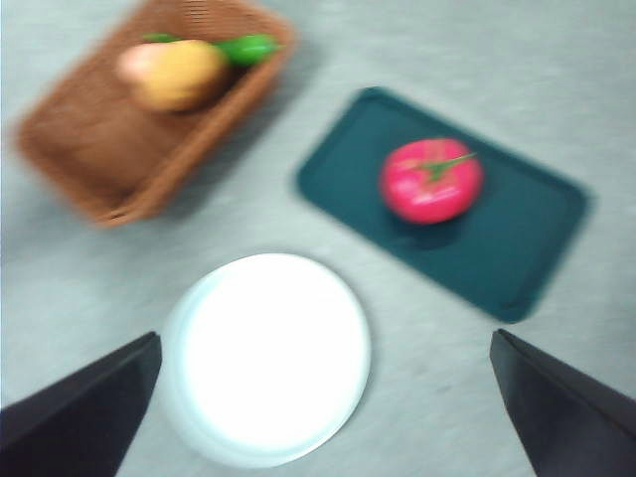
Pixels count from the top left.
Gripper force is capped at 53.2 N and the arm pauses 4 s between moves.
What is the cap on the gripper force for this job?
53.2 N
how far left or right do the fingers have to go to be in line with the tomato at column 432, row 179
Right: 0.094 m.
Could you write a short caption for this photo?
A red tomato on a dark tray, beside a white plate and a brown basket.
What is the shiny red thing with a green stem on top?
A tomato
Approach-axis distance from fingertips to the tomato at column 432, row 179, please.
~0.281 m.
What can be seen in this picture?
Two dark gripper fingers reach in over a grey surface holding a white plate, a dark teal tray with a red tomato, and a brown basket with a yellowish lump and something green inside.
